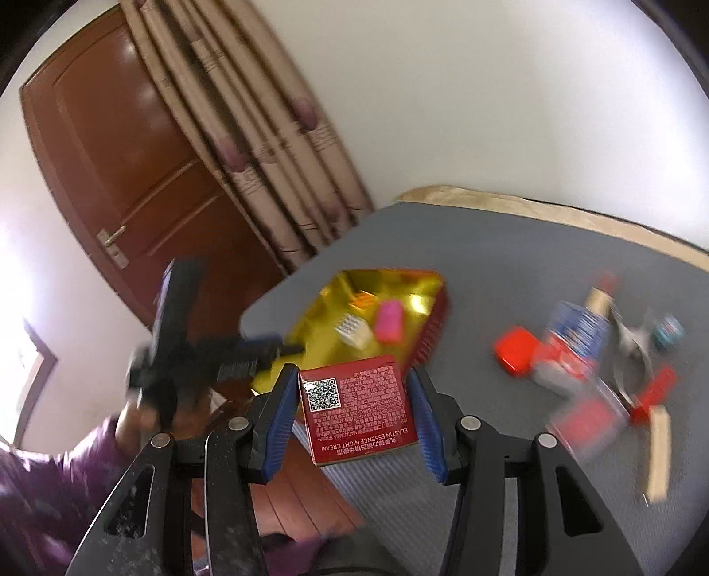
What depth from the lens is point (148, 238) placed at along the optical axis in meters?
0.790

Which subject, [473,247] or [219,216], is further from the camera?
[219,216]

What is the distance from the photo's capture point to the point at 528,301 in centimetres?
27.8

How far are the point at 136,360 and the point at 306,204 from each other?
2.761 ft

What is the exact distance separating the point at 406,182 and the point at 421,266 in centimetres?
38.4

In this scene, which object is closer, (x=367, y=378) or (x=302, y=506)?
(x=367, y=378)

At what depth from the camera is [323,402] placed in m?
0.102

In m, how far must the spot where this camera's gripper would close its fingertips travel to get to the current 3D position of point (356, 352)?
0.215

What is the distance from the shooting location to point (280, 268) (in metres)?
1.008

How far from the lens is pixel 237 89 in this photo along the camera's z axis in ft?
2.106

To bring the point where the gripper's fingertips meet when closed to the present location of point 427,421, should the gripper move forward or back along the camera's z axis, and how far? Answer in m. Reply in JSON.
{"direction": "back", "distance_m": 0.051}

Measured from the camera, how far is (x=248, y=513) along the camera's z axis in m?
0.042

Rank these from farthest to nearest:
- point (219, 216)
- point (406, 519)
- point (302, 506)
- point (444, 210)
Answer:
1. point (219, 216)
2. point (302, 506)
3. point (444, 210)
4. point (406, 519)

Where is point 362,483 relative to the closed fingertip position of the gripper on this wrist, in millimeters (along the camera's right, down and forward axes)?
(7, 133, 84)

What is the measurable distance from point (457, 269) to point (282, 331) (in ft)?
0.982

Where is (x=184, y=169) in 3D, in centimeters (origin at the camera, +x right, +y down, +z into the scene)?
(-60.9, -47.1, 76.6)

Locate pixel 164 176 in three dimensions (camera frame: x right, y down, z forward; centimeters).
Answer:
(-68.5, -44.9, 73.9)

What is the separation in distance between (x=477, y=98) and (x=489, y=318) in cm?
40.1

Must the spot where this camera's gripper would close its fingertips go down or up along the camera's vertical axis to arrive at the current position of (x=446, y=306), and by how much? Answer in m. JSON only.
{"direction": "up", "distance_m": 0.029}

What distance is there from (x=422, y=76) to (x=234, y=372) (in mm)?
596

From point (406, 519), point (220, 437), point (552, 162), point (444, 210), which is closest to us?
point (220, 437)

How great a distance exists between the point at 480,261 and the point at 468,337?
5.53 inches

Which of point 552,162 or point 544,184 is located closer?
point 552,162

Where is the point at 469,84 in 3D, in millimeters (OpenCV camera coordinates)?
(210, -391, 346)

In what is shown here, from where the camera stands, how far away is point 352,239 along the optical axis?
60.7 cm

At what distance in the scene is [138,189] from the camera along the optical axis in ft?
2.304

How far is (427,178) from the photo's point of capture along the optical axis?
2.035ft
